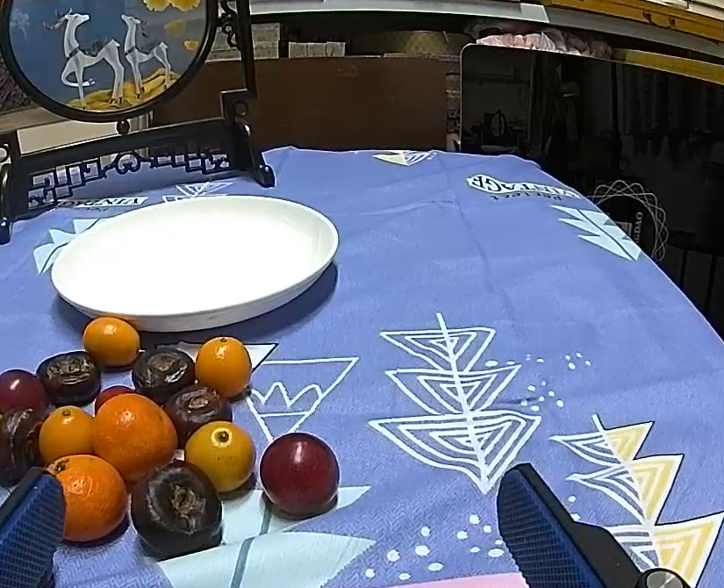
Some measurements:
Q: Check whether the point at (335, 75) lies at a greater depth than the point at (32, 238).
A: Yes.
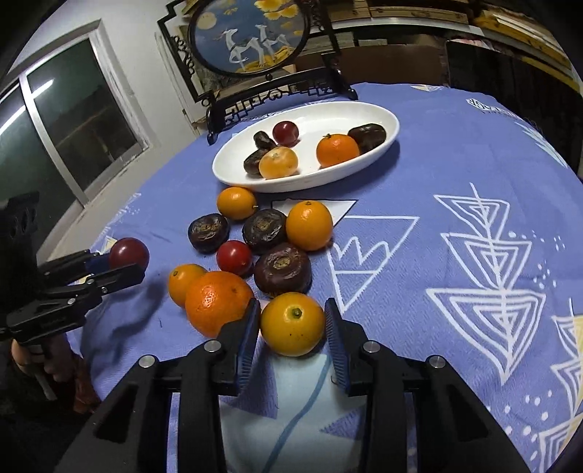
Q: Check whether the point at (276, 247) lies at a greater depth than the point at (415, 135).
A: No.
